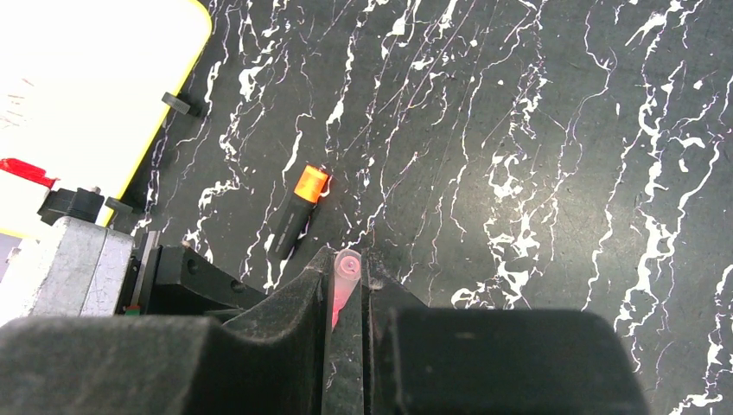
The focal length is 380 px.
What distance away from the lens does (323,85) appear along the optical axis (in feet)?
1.358

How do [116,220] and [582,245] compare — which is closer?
[582,245]

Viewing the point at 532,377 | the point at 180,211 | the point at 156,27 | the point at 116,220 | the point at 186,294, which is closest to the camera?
the point at 532,377

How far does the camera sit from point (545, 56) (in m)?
0.344

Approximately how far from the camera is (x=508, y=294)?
13.57 inches

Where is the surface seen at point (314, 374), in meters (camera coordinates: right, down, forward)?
(-0.012, 0.038, 0.086)

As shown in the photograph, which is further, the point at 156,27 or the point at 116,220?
the point at 116,220

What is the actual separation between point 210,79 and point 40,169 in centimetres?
37.3

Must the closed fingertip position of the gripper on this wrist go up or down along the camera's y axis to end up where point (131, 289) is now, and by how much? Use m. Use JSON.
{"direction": "down", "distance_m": 0.019}

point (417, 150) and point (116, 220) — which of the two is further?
point (116, 220)

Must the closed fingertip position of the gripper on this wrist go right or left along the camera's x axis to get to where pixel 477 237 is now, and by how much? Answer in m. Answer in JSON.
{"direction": "right", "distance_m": 0.113}

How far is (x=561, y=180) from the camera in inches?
13.21

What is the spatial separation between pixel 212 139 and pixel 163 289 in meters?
0.323

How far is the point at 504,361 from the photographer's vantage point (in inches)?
1.23

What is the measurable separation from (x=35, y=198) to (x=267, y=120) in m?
0.283

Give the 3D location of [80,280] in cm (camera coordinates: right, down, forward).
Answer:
(-9.1, 2.2, 11.7)

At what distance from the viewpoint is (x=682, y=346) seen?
30.2 centimetres

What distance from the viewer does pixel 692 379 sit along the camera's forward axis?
0.298 meters

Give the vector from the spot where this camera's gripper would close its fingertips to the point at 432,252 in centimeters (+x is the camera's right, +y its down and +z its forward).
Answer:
(7.2, 2.2, 21.9)

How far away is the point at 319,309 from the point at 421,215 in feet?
0.944

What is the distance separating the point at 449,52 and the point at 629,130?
0.178 meters

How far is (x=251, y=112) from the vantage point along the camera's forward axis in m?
0.442

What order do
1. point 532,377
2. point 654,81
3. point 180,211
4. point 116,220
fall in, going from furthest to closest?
point 116,220 → point 180,211 → point 654,81 → point 532,377

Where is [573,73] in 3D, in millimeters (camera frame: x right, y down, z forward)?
(187, -125, 337)

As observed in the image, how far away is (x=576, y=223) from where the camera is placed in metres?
0.330

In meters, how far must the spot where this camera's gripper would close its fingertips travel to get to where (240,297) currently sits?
0.093
